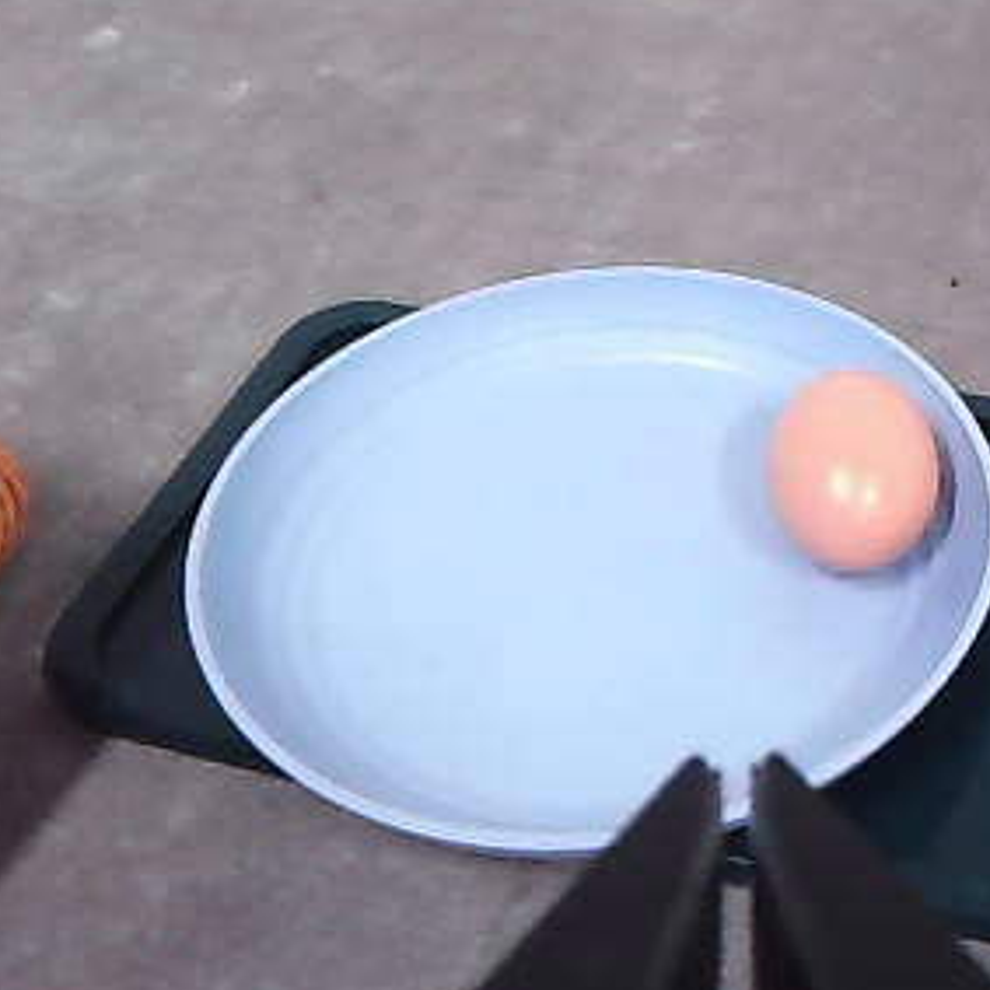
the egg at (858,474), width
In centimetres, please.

4.2 centimetres

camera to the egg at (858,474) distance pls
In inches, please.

14.9 inches

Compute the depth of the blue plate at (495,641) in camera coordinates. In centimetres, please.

39.2 centimetres

